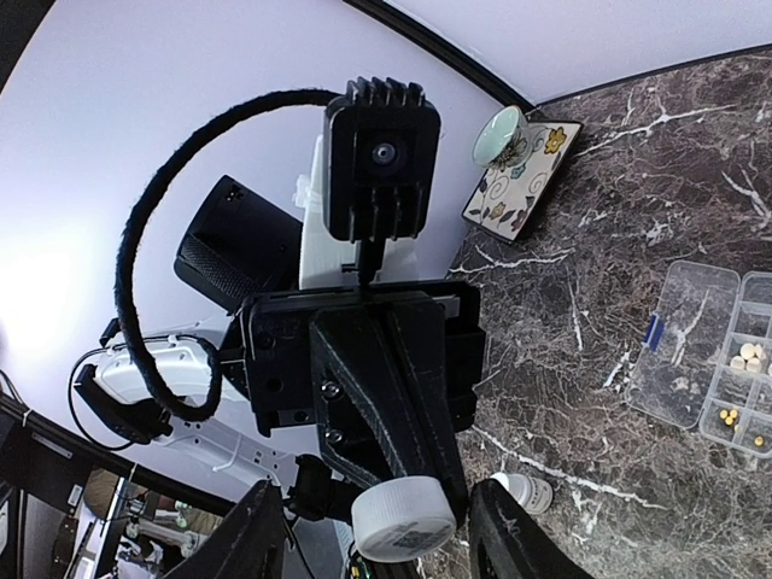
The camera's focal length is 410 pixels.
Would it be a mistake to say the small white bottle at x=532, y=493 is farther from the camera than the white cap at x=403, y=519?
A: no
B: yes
A

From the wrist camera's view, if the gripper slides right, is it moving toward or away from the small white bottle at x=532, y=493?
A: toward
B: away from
A

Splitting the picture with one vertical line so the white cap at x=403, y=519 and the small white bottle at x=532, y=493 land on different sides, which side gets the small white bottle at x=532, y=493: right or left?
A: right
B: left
A

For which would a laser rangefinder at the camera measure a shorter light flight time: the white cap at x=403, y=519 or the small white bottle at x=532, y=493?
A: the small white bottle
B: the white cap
B

